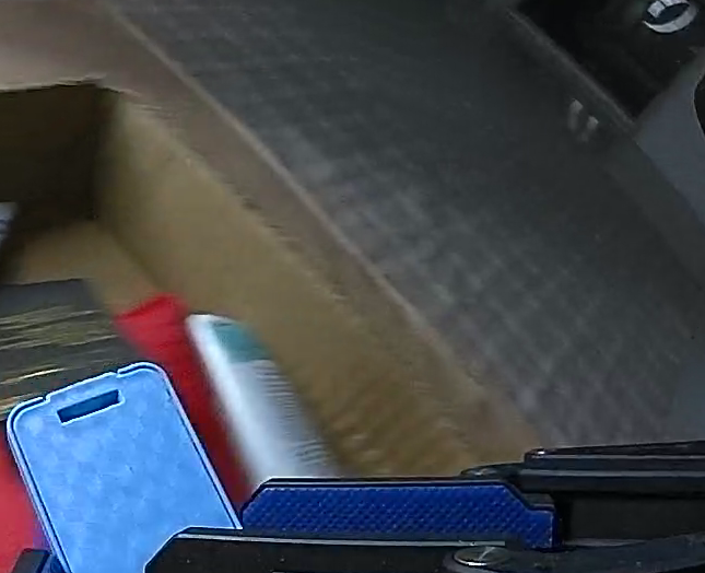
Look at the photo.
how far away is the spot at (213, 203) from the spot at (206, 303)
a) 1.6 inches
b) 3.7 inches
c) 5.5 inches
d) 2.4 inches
a
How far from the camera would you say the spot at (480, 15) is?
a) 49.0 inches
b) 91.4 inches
a
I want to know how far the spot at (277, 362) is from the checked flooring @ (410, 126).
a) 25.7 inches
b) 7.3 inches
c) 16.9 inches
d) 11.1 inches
c
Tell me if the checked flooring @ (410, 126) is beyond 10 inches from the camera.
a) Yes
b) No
a
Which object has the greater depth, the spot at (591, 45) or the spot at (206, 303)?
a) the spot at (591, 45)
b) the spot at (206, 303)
a
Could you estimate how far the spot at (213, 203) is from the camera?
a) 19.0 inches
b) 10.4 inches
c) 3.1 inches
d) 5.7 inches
b
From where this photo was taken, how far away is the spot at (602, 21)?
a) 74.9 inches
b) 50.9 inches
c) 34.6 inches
b
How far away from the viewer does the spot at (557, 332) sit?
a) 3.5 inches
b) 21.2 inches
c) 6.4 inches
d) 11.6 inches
b
